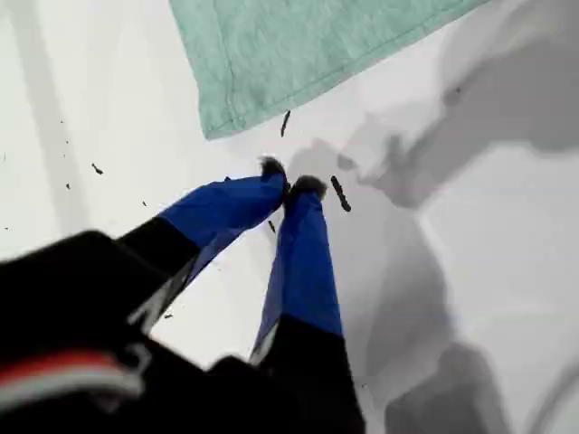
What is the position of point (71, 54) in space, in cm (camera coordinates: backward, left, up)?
(-24.2, 11.6, 8.8)

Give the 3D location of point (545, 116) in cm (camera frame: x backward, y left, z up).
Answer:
(-12.5, -7.2, 2.8)

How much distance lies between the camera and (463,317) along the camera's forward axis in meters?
0.146

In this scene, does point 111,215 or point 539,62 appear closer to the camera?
point 539,62

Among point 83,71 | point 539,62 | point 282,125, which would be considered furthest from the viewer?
point 83,71

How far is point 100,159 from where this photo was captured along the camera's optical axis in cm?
24.3

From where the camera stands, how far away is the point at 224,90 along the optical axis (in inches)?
7.34

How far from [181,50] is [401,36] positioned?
0.330 feet

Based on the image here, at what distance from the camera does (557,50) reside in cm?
12.1

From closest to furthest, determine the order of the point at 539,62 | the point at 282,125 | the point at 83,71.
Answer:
the point at 539,62, the point at 282,125, the point at 83,71

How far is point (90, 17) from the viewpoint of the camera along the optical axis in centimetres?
22.9

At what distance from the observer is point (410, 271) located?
0.154m

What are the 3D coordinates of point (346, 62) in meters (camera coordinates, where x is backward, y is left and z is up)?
(-0.154, -0.020, 0.054)

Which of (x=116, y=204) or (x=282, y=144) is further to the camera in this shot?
(x=116, y=204)

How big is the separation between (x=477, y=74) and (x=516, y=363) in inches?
3.54

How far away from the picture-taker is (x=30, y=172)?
0.946 ft

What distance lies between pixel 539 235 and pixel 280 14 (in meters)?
0.116

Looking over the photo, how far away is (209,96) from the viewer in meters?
0.192

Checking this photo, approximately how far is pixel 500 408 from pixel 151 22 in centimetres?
20.9

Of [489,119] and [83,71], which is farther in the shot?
[83,71]

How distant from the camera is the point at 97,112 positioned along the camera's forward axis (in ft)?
0.782

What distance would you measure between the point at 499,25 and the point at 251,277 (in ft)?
0.426

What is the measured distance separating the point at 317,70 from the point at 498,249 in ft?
0.282
